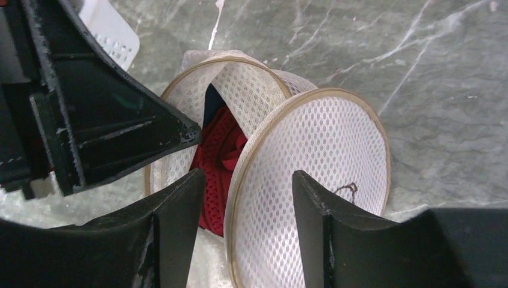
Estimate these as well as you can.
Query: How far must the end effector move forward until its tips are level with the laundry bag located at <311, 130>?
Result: Something like 1.2 in.
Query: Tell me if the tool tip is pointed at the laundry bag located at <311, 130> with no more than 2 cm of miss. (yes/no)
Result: no
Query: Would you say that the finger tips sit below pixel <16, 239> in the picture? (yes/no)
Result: No.
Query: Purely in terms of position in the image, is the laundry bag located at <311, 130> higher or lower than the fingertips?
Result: In the image, the laundry bag located at <311, 130> appears higher than the fingertips.
